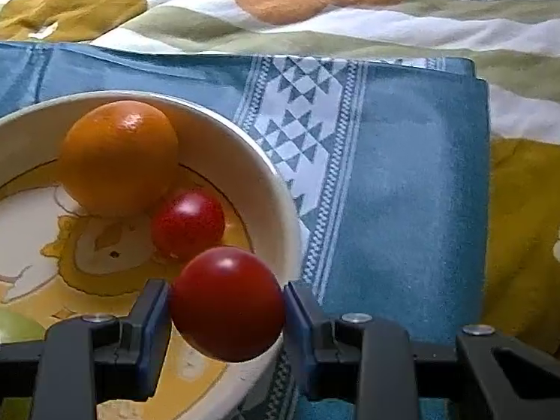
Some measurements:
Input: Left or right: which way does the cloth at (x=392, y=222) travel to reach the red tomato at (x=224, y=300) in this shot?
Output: left
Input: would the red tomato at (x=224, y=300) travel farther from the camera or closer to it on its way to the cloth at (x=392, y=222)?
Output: farther
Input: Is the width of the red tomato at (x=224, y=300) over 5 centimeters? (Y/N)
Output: N
